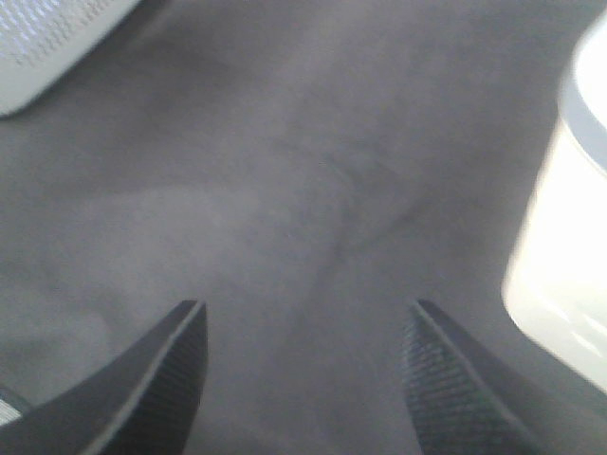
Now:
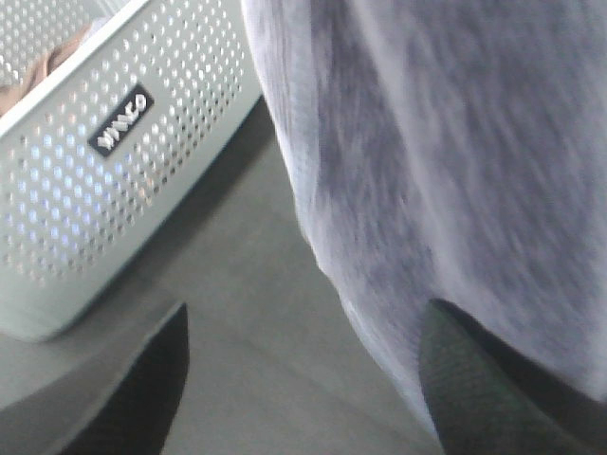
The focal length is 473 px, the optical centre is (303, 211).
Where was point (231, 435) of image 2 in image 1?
[137, 139]
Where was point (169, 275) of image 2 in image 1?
[83, 71]
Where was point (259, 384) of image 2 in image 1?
[154, 116]
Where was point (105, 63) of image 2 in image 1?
out of view
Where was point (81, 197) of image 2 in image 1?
out of view
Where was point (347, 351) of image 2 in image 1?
[208, 94]
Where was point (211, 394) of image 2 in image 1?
[122, 124]
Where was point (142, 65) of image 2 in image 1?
out of view
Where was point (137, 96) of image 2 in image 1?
out of view
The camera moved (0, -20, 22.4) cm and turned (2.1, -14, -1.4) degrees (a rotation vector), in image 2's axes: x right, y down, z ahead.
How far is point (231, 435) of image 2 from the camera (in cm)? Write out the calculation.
Match in image 1: (137, 139)
Lens distortion: small
Corrected for the turn = (137, 139) rotated by (-2.1, 14, 1.4) degrees = (261, 158)
Parallax in y = 158 - 435 = -277 px
Pixels from centre = 158 - 211 = -53 px
Depth = (focal length × move down - pixels from centre × move ahead) / parallax = (473 × (-20) - (-53) × 22.4) / (-277) = (-9460 - (-1187.2)) / (-277) = -8272.8 / (-277) = 29.9 cm
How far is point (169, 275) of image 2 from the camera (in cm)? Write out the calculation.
Match in image 1: (83, 71)
Lens distortion: small
Corrected for the turn = (83, 71) rotated by (-2.1, 14, 1.4) degrees = (216, 96)
Parallax in y = 96 - 275 = -179 px
Pixels from centre = 96 - 211 = -115 px
Depth = (focal length × move down - pixels from centre × move ahead) / parallax = (473 × (-20) - (-115) × 22.4) / (-179) = (-9460 - (-2576)) / (-179) = -6884 / (-179) = 38.5 cm
